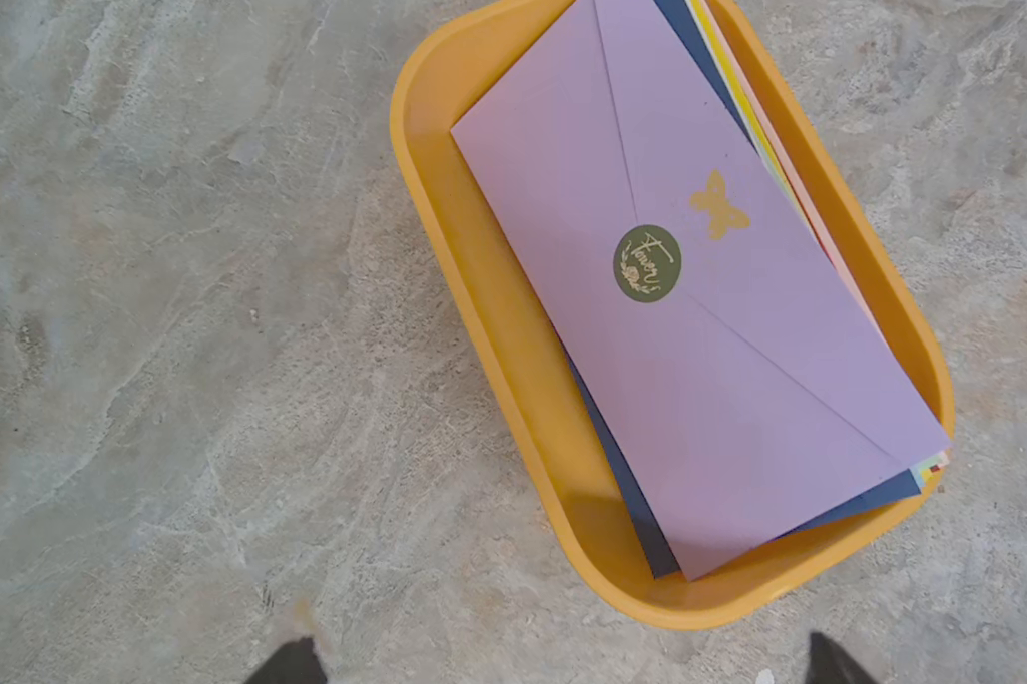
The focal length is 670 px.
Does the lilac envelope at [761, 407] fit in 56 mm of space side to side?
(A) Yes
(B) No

(B) No

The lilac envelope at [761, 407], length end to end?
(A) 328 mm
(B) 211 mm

(B) 211 mm

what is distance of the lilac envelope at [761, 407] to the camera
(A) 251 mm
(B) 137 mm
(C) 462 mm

(A) 251 mm

